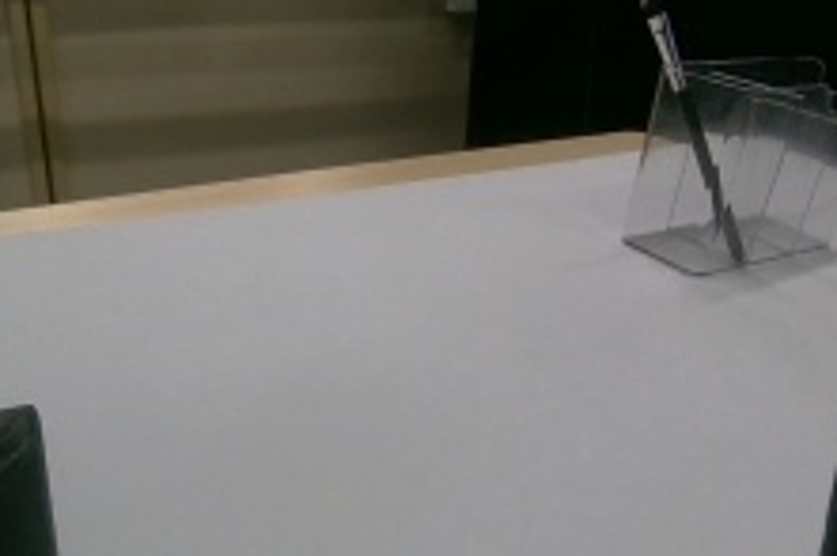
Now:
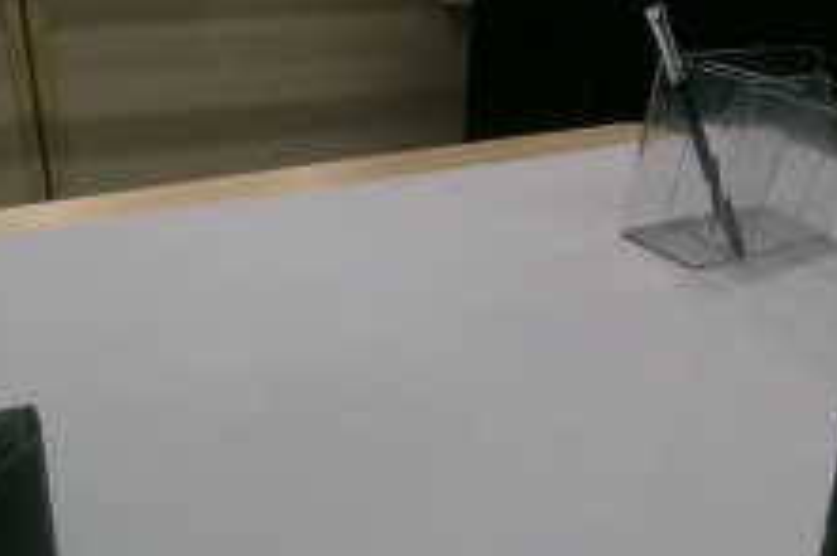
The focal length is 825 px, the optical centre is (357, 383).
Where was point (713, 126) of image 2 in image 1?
[715, 136]
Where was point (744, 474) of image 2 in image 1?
[744, 479]
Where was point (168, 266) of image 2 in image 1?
[173, 269]
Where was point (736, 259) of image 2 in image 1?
[737, 266]
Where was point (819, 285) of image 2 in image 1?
[819, 293]
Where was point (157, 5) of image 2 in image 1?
[161, 11]
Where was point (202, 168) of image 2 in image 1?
[204, 173]
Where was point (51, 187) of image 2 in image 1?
[53, 190]
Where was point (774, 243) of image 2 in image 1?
[775, 252]
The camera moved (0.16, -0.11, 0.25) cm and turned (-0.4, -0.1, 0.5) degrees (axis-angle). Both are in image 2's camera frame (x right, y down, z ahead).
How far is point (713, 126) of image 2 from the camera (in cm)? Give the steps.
Match in image 1: (715, 136)
Lens distortion: small
With the camera's turn undone = (715, 136) rotated by (0.4, 0.1, -0.5) degrees = (715, 126)
Parallax in x = 715 − 713 = 2 px, too small to triangulate
Depth by eye ≈ 41.5 cm
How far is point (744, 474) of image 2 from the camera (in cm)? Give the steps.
Match in image 1: (744, 479)
Lens distortion: small
With the camera's turn undone = (744, 479) rotated by (0.4, 0.1, -0.5) degrees = (746, 470)
Parallax in y = 470 − 474 = -4 px, too small to triangulate
Depth by eye ≈ 29.3 cm
